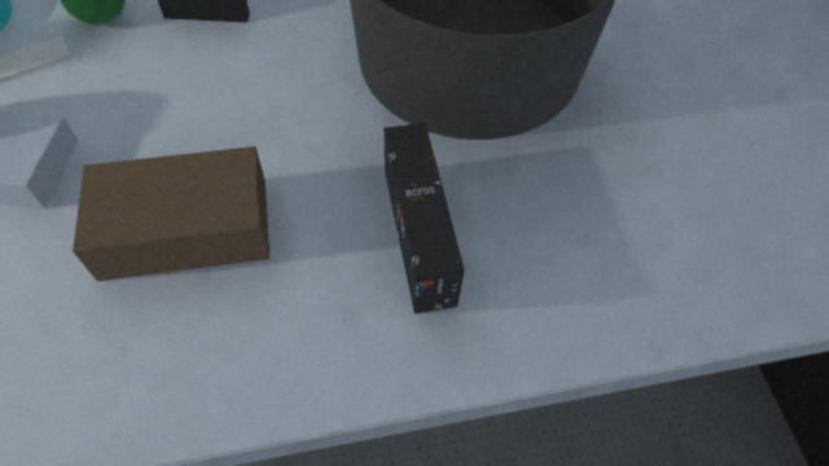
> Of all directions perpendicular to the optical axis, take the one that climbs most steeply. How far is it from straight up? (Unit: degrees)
58 degrees.
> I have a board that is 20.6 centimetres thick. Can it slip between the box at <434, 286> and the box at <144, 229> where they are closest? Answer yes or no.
No.
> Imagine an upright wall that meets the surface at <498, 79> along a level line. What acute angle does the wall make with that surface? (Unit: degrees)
4 degrees.
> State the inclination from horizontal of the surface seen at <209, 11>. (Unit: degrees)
90 degrees.
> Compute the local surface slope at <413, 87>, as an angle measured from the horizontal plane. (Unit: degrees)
86 degrees.
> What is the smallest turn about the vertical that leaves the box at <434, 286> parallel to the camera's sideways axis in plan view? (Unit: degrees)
79 degrees.
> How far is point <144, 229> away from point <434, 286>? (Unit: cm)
20.2 centimetres.
